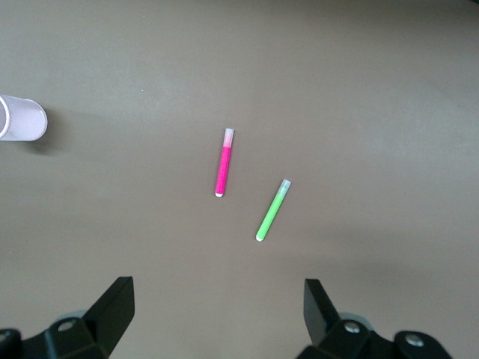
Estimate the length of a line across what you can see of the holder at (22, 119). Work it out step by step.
Actual size ≈ 7.5 cm
Edge pixels: (23, 99), (23, 140)
Apparent size = 140 − 99 = 41 px
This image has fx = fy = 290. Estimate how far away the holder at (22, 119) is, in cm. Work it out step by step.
Depth = focal length × actual size ÷ apparent size = 290 × 7.5 ÷ 41 = 53.0 cm
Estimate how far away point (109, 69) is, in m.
0.550
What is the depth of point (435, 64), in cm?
52.9
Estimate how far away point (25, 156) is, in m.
0.575
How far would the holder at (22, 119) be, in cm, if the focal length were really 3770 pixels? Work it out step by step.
Depth = focal length × actual size ÷ apparent size = 3770 × 7.5 ÷ 41 = 689.6 cm
